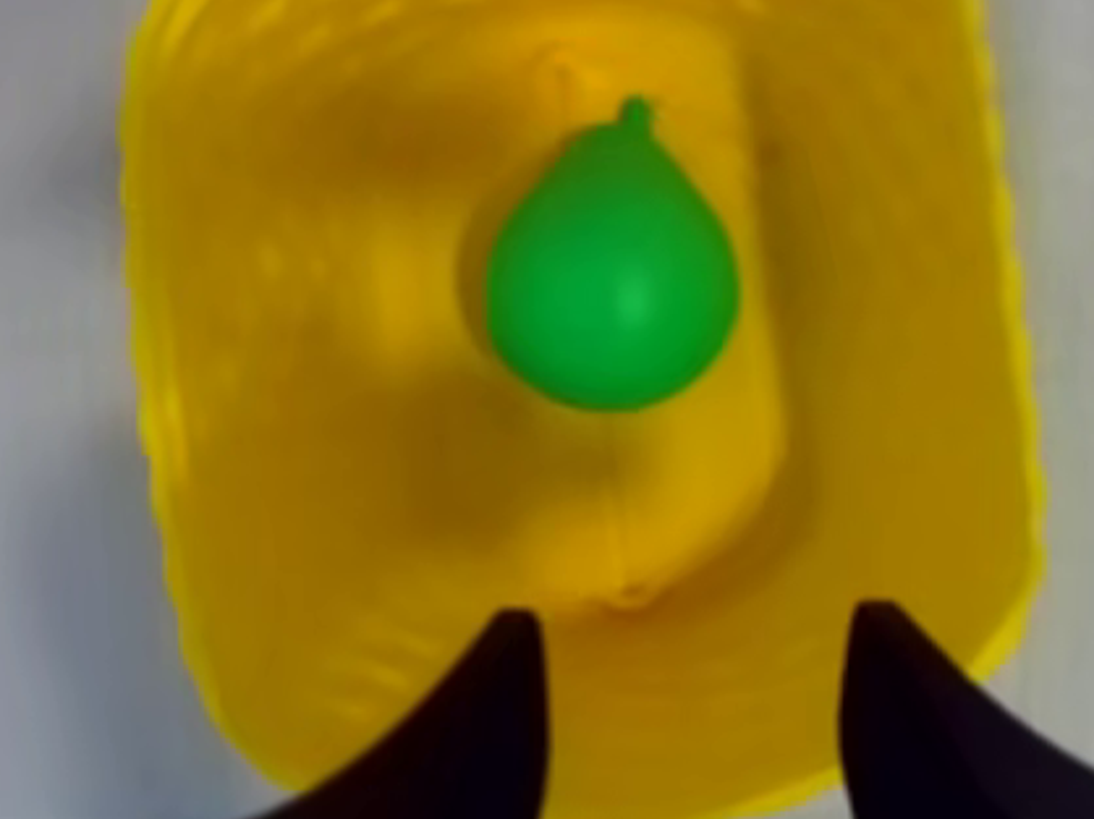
1. The pear at (611, 268) width? No need to be exact. Write numbers in words.
six centimetres
